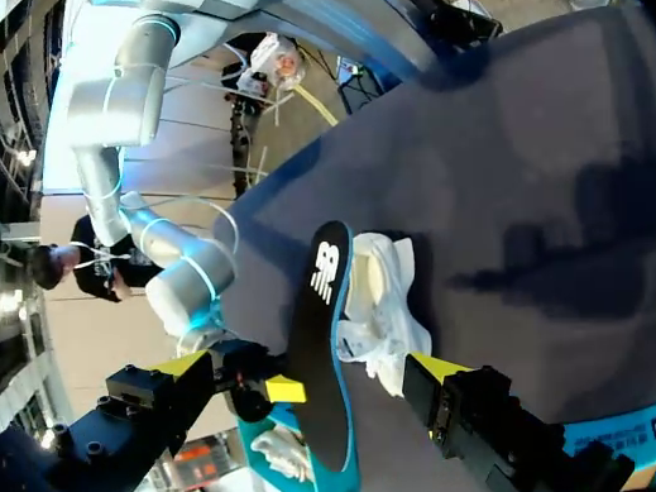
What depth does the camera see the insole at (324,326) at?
8.8 in
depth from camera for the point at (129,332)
65.6 in
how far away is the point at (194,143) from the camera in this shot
86.3 in
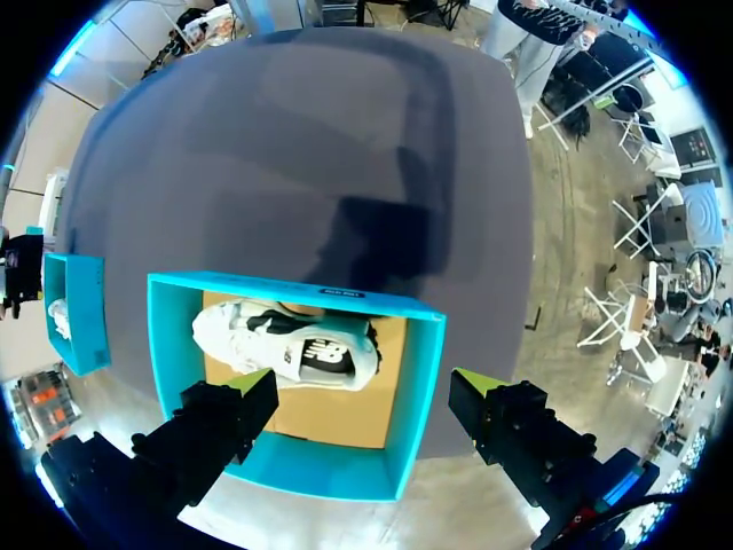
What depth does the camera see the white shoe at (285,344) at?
10.8 in
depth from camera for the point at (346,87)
14.1 in
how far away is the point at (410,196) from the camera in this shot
14.6 in
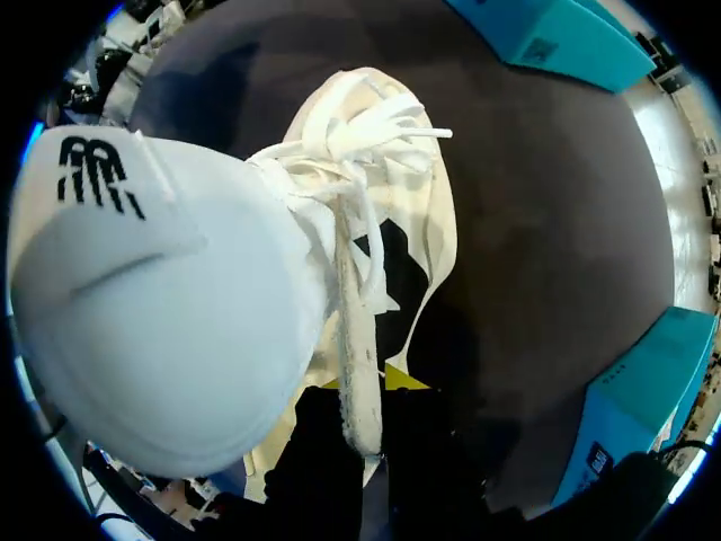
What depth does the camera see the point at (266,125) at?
7.4 in
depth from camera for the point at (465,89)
6.8 in
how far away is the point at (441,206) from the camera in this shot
6.7 in
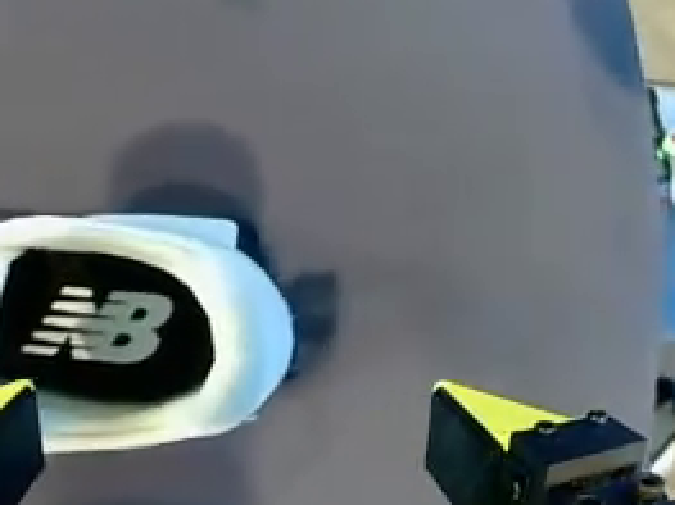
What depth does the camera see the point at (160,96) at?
9.5 in
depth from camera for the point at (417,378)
10.9 in
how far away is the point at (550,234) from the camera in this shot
11.9 in
